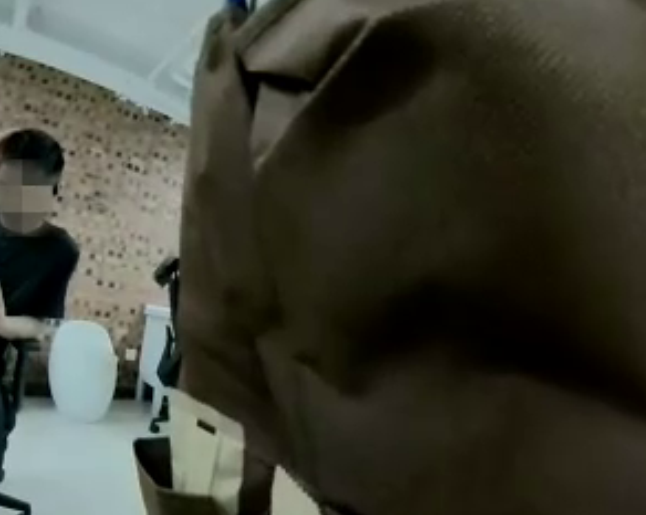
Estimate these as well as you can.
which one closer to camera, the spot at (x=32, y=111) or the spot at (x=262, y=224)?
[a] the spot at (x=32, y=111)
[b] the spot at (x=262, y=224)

[b]

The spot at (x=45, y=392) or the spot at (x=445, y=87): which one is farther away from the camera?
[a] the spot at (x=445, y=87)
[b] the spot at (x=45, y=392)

[b]

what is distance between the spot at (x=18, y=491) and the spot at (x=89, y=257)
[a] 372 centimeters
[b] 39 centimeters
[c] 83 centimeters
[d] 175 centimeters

[d]

